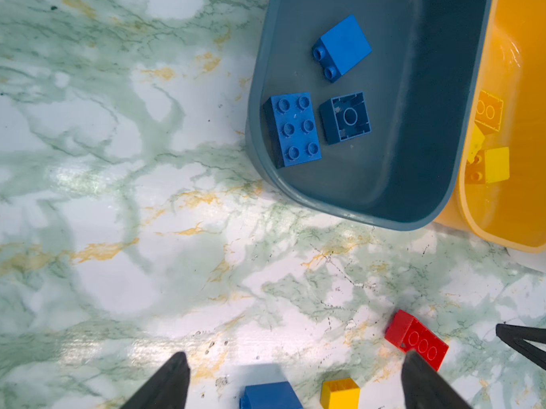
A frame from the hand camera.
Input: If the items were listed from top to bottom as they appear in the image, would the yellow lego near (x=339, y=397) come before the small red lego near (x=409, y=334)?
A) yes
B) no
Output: B) no
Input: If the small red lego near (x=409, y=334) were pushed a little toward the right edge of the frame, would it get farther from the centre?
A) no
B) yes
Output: B) yes
